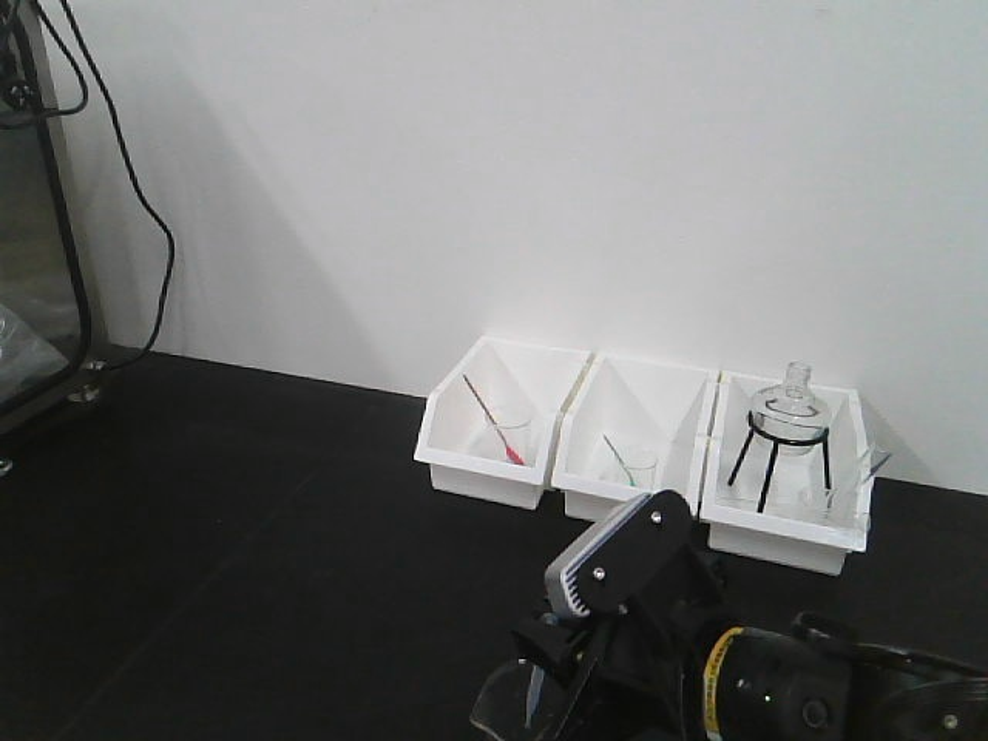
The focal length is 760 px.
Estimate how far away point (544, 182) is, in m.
0.937
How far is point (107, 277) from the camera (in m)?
1.240
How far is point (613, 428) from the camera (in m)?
1.019
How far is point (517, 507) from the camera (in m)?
0.877
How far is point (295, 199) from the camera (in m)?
1.063
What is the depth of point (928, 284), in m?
0.832
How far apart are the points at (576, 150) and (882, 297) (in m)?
0.389
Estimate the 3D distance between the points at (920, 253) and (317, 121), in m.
0.753
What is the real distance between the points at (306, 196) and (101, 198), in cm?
37.6
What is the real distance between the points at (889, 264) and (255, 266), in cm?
84.5
